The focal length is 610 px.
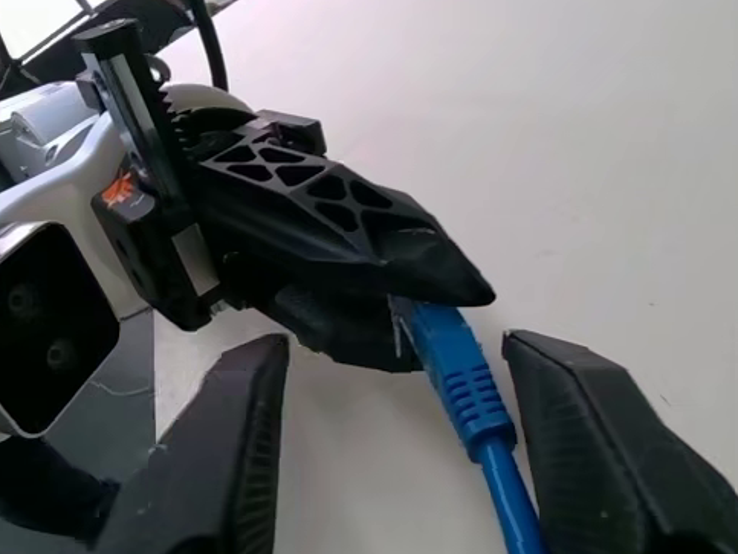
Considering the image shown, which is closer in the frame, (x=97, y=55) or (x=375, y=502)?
(x=97, y=55)

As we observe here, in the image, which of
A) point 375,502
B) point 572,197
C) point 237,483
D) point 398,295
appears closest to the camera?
point 237,483

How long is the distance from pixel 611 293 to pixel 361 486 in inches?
3.87

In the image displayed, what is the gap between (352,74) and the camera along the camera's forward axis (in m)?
0.393

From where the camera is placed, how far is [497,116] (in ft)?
0.926

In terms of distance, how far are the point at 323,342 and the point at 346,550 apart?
0.069 m

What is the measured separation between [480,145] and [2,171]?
196 mm

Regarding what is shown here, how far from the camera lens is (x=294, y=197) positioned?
12.8cm

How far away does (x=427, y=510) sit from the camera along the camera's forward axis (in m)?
0.171

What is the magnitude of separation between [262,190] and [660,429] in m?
0.093

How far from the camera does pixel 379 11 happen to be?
445mm

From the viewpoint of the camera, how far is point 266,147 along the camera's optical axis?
150 mm

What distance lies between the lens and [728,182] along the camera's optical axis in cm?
20.2

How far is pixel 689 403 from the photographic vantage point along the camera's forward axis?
159 millimetres

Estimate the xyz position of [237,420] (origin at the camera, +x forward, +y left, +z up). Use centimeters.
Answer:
(7.2, 1.6, -1.7)

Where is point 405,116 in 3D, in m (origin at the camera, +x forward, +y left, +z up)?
(0.321, -0.019, 0.084)

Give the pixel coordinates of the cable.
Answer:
(472, 397)

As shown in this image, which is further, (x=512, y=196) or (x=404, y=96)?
(x=404, y=96)
